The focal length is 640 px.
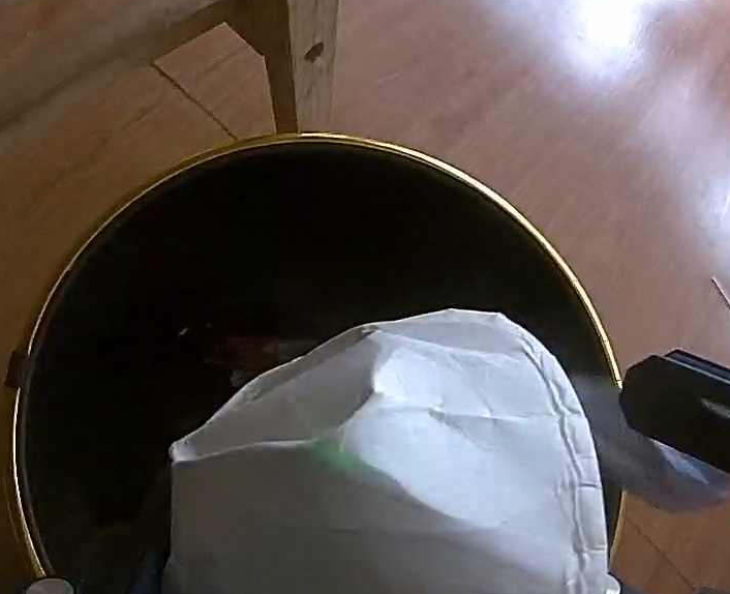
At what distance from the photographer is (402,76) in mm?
652

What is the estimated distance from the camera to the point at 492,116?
2.209 feet

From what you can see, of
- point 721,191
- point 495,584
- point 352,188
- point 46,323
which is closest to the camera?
point 495,584

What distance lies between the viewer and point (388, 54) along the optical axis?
65.4cm

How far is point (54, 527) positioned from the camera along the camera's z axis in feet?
0.733

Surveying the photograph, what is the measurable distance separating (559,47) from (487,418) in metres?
0.781

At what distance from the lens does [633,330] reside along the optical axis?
25.60 inches

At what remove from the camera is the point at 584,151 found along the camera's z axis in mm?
704

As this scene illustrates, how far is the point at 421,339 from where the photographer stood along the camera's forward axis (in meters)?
0.097

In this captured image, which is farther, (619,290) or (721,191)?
(721,191)

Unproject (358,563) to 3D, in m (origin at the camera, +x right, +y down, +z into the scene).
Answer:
(0.000, 0.033, 0.073)

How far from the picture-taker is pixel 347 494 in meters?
0.076

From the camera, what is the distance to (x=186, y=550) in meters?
0.084

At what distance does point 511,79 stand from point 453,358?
680 mm

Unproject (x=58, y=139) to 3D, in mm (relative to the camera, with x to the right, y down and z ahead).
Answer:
(-277, -146, 520)

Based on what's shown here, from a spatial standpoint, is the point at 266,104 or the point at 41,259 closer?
the point at 41,259

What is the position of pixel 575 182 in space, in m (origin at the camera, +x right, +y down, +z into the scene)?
(0.238, -0.129, 0.684)

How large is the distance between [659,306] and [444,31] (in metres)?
0.398

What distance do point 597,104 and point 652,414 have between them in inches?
27.14

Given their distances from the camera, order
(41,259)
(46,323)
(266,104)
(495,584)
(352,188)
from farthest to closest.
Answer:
(266,104)
(41,259)
(352,188)
(46,323)
(495,584)

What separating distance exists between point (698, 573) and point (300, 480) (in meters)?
0.697

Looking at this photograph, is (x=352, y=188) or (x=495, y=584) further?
(x=352, y=188)

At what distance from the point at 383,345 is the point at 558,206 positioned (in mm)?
616
